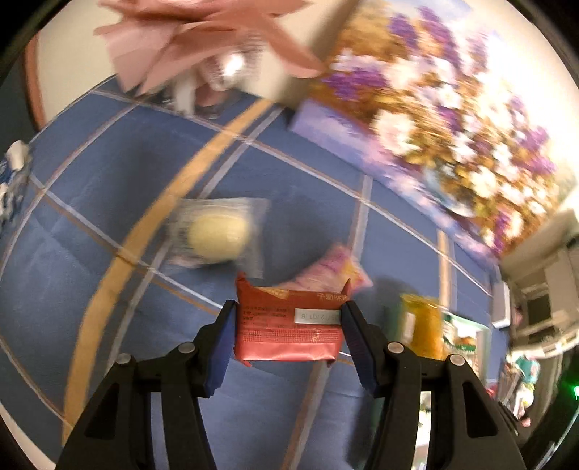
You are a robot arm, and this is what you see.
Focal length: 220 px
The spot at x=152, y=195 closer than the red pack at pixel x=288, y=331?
nope

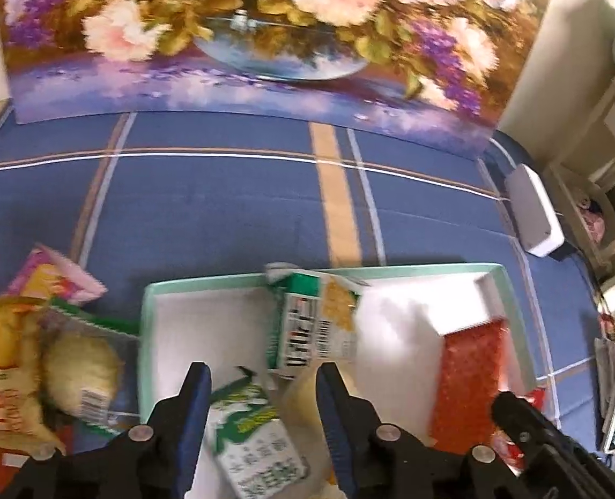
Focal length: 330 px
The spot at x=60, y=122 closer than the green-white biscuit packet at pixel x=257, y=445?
nope

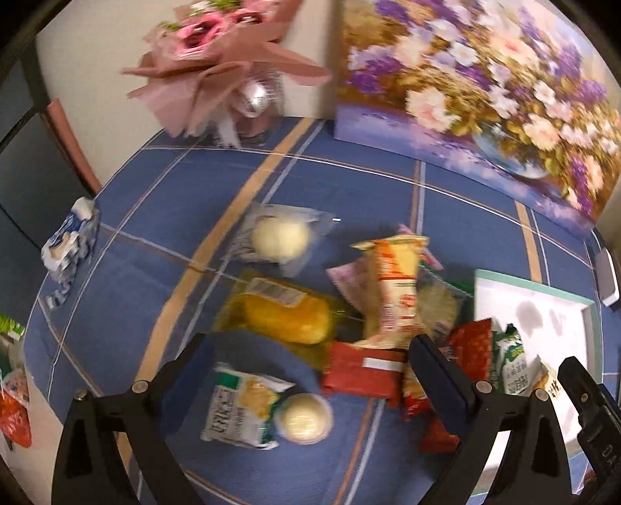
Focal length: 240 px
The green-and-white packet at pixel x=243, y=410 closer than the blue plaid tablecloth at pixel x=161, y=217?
yep

